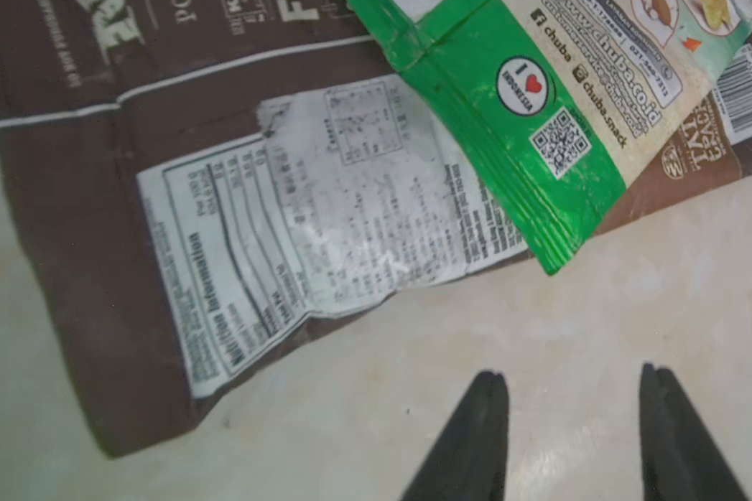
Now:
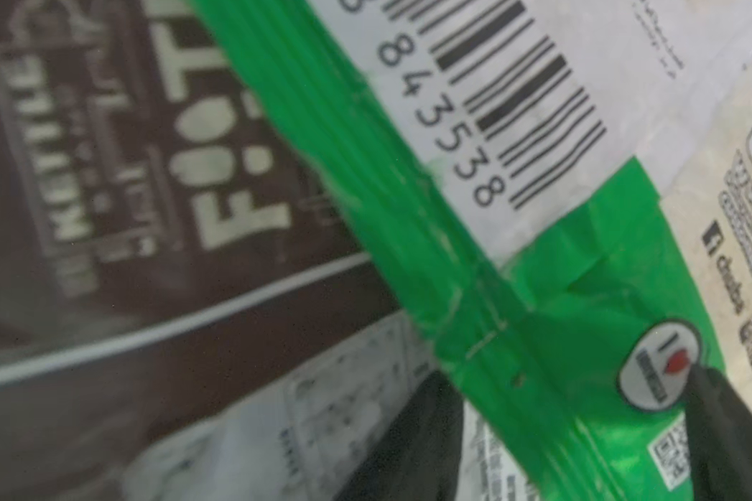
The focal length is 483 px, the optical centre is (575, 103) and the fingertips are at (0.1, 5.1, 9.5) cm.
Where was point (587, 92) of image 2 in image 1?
out of view
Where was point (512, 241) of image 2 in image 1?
[419, 10]
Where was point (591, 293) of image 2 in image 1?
[465, 37]
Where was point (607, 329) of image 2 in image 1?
[481, 58]
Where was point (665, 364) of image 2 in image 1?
[525, 84]
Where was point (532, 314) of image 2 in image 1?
[435, 46]
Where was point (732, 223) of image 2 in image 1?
[553, 13]
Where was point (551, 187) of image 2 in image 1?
out of view
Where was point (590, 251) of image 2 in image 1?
[459, 14]
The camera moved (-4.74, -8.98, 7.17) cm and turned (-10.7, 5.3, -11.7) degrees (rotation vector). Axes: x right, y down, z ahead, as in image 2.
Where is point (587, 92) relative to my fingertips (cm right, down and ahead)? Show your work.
Match in image 1: out of view, so can't triangulate
Depth ≈ 8.1 cm
Right of the camera = (x − centre x) × depth ÷ focal length = (587 − 575) × 8.1 ÷ 483 = 0.2 cm
Down from the camera = (y − centre y) × depth ÷ focal length = (92 − 103) × 8.1 ÷ 483 = -0.2 cm
From the fingertips = (right, down, depth) − fingertips = (0.2, -0.2, 8.1) − (0.1, 5.1, 9.5) = (0.1, -5.3, -1.4) cm
Would closing now pinch that exact spot? no
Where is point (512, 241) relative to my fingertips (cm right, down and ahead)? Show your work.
Match in image 1: (419, 10)
Lens distortion: small
Corrected for the turn = (419, 10) rotated by (10.7, -5.3, 11.7) degrees = (391, -131)
Disparity in y = -131 − 241 = -372 px
Pixels from centre = -131 − 103 = -234 px
Depth = (focal length × move down − pixels from centre × move ahead) ÷ disparity = (483 × (-8.98) − (-234) × 7.17) ÷ (-372) = (-4337.34 − (-1677.78)) ÷ (-372) = -2659.56 ÷ (-372) = 7.1 cm
Right of the camera = (x − centre x) × depth ÷ focal length = (512 − 575) × 7.1 ÷ 483 = -0.9 cm
Down from the camera = (y − centre y) × depth ÷ focal length = (241 − 103) × 7.1 ÷ 483 = 2.0 cm
From the fingertips = (right, down, depth) − fingertips = (-0.9, 2.0, 7.1) − (0.1, 5.1, 9.5) = (-1.0, -3.1, -2.4) cm
Would closing now pinch that exact spot? no
